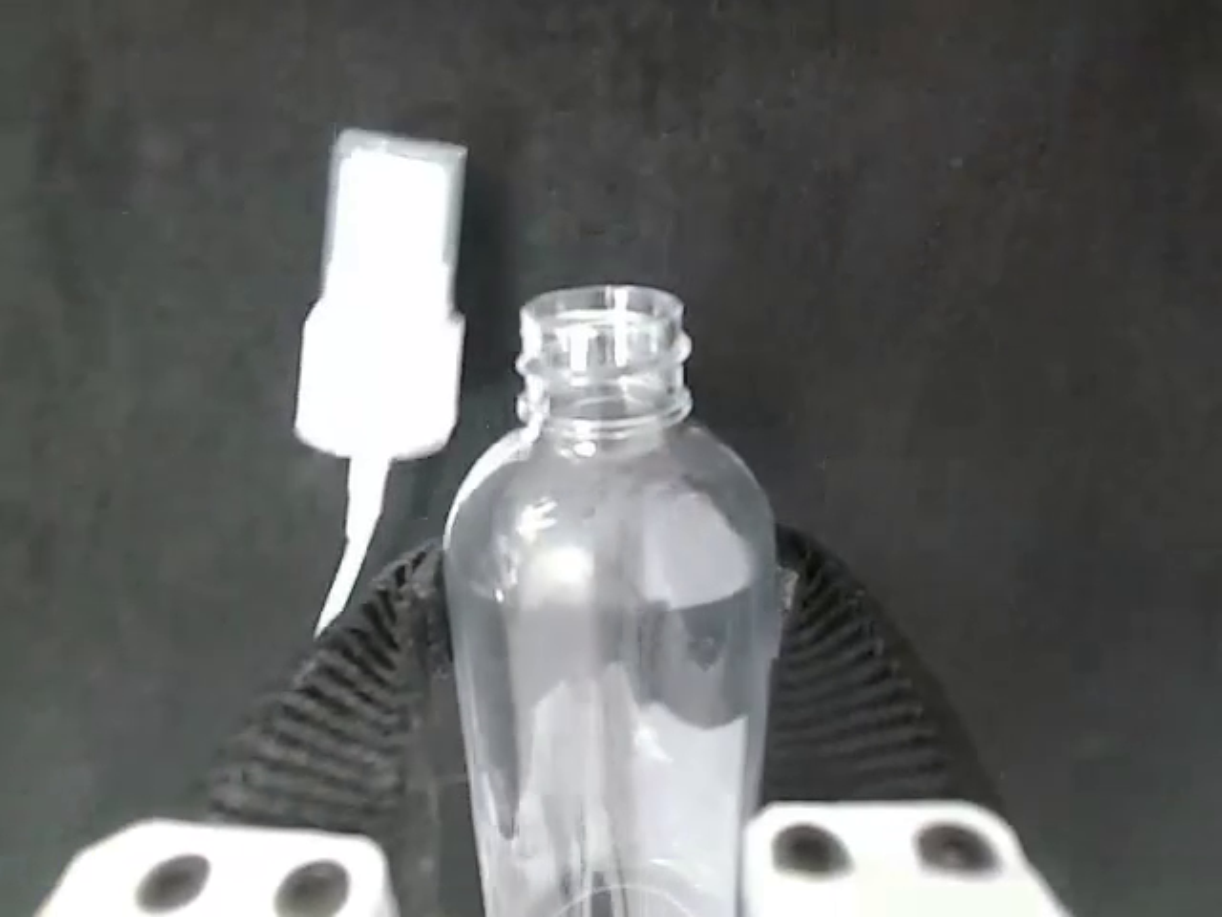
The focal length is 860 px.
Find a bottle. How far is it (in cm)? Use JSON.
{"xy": [613, 600], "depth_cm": 10.7}
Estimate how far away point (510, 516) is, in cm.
11.1
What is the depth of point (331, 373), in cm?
14.0
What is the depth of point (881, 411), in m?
0.147
